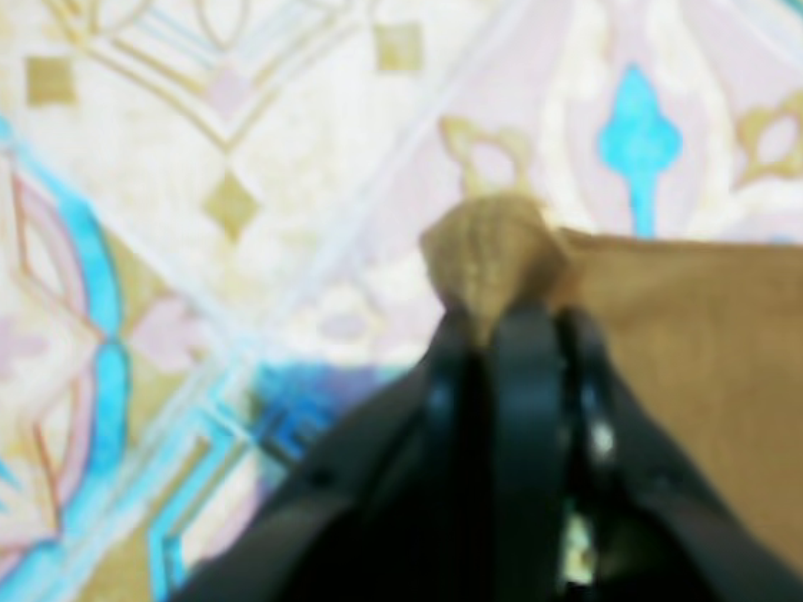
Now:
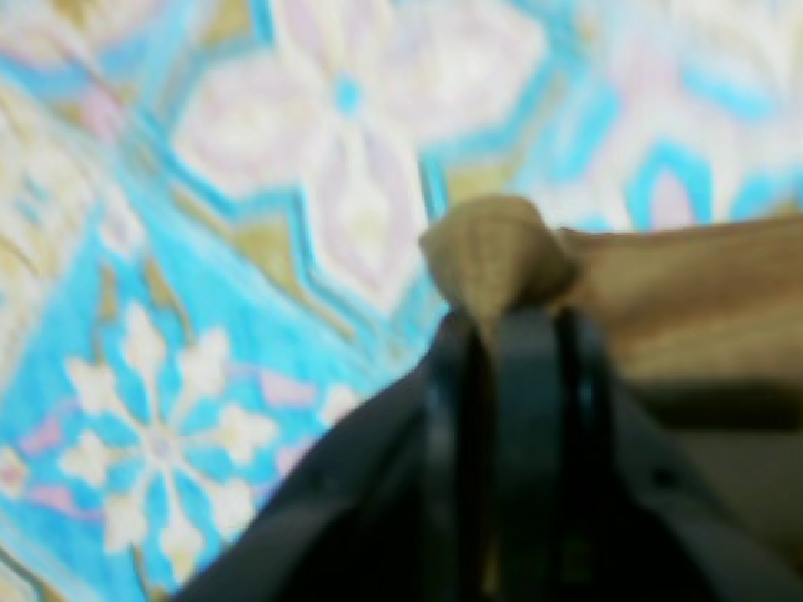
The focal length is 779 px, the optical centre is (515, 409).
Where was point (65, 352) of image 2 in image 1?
out of view
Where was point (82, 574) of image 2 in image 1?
out of view
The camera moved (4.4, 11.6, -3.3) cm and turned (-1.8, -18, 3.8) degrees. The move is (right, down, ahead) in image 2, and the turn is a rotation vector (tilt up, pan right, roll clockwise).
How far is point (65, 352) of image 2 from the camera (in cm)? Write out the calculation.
Same point in image 1: out of view, so can't triangulate
Depth ≈ 18.6 cm
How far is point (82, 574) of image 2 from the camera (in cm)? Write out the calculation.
Same point in image 1: out of view, so can't triangulate
Depth ≈ 19.1 cm
